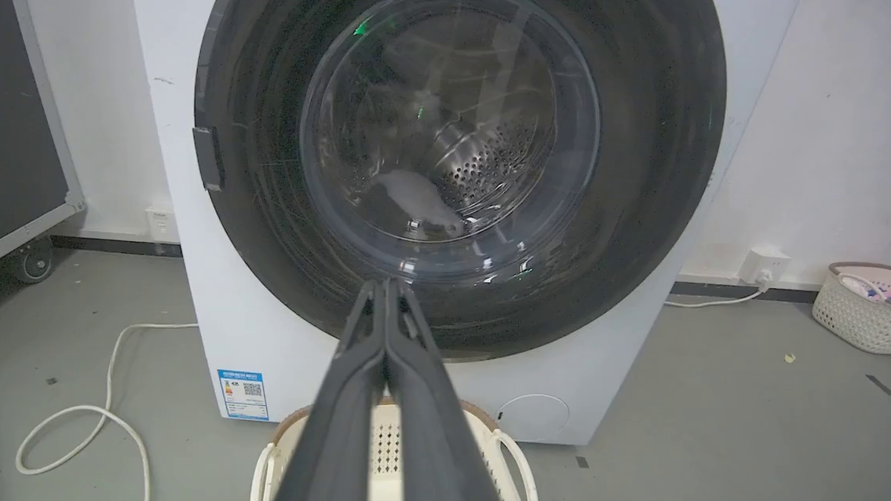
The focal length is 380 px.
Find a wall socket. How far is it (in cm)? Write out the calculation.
Pixel: (765, 259)
Endpoints: (746, 258), (781, 276)
Size in pixels = sqrt((781 - 746)^2 + (276 - 258)^2) = 39 px
Real size ≈ 10.6 cm
Distance from the camera = focal length * real size / size in pixels = 380 * 10.6 / 39 = 103.3 cm
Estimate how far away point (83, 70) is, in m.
0.876
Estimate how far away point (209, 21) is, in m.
0.328
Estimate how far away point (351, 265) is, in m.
0.461
